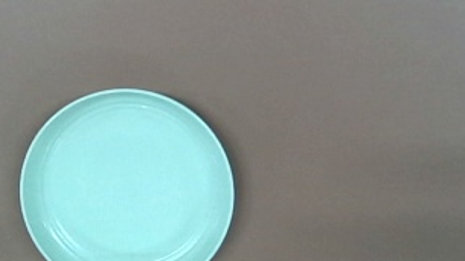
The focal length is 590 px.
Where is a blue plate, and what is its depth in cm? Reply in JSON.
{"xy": [127, 180], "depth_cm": 56.5}
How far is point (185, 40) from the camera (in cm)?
55.0
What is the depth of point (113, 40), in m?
0.552
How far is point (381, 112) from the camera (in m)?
0.553
